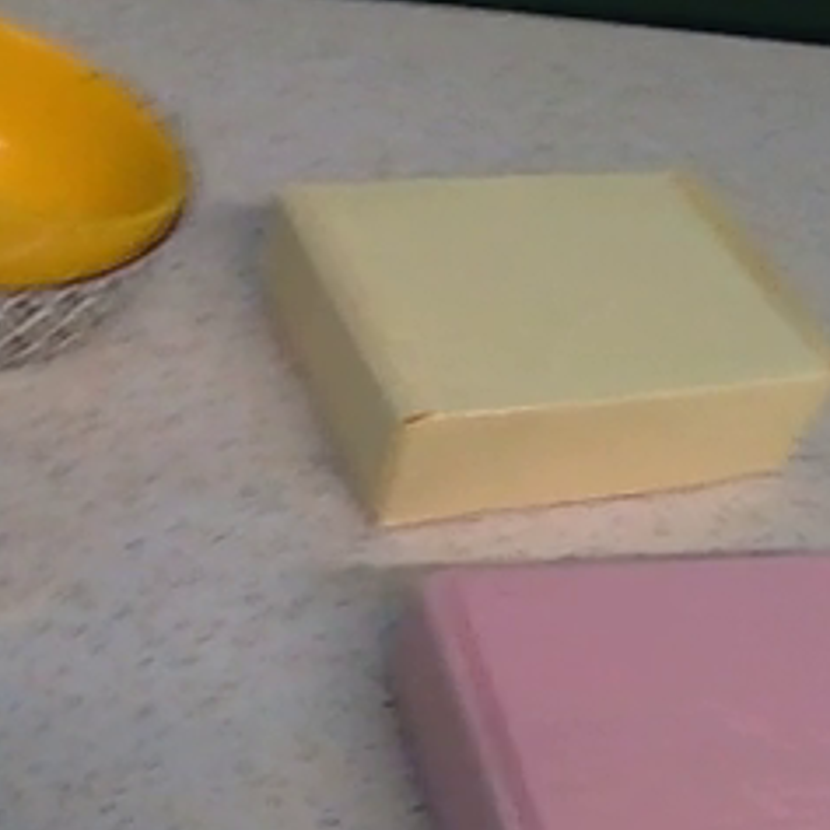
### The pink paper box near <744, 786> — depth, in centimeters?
Approx. 30.9 cm

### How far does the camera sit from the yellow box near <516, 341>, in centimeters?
Approx. 39.0 cm

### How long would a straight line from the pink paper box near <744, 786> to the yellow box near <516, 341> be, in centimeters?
Approx. 14.5 cm

